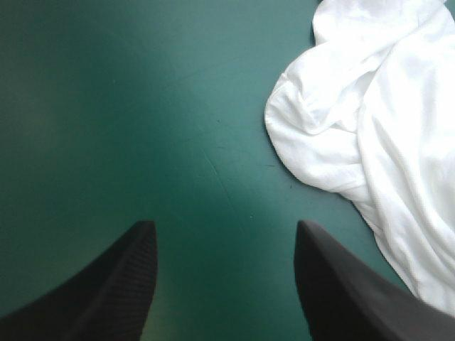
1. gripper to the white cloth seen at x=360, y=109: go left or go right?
Right, no doubt.
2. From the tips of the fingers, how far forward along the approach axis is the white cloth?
About 181 mm.
